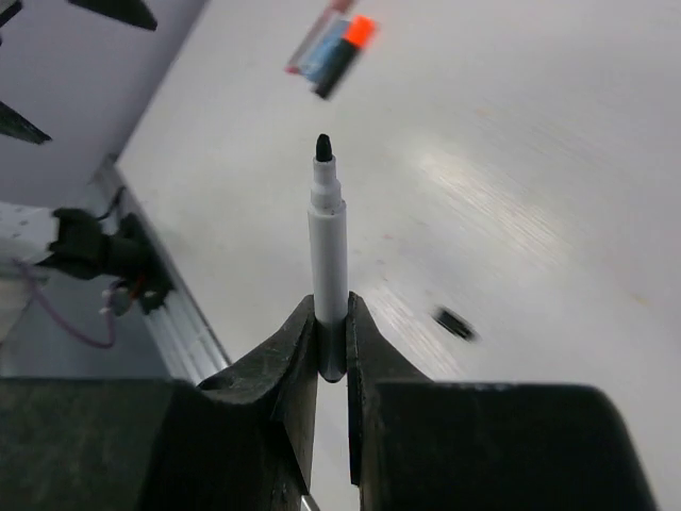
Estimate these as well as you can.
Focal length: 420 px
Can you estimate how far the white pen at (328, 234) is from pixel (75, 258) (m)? around 0.587 m
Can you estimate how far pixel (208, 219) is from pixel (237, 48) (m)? around 0.280 m
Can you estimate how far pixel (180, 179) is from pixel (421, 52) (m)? around 0.424 m
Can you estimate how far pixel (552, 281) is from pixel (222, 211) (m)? around 0.436 m
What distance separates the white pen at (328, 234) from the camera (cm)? around 10.0 cm
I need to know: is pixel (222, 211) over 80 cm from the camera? no
